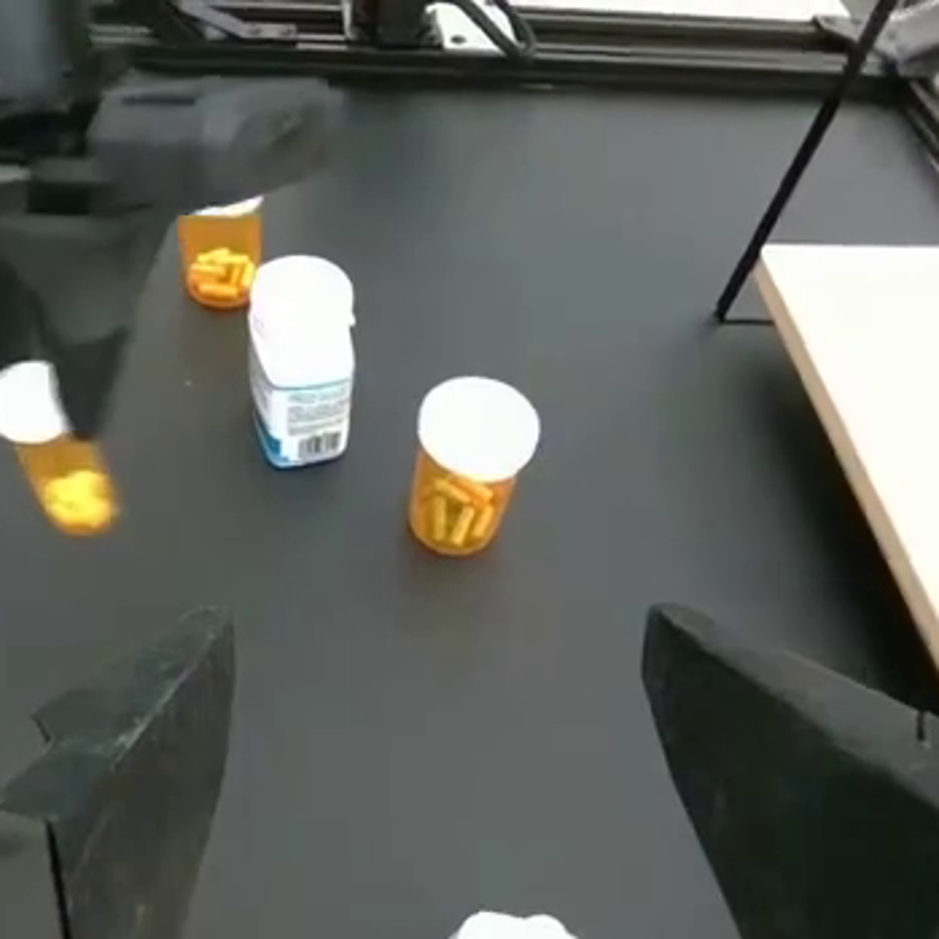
In this photo, which edge of the white cap located at (477, 426) faces toward the white bottle located at (305, 294): left or right? -> Left
After rotating this photo by 180 degrees, is the barcode to the right or left of the white cap located at (477, 426)? -> Right
If y increases upward from the bottom of the image, is the y of the barcode minus the y of the white bottle located at (305, 294) negative or positive? -> Negative
If y coordinates were measured upward from the bottom edge of the photo, which of the white bottle located at (305, 294) or the barcode would have the larger y? -> The white bottle
Should the operator aim the camera further left or right to push the barcode out of the frame sooner? -> Right
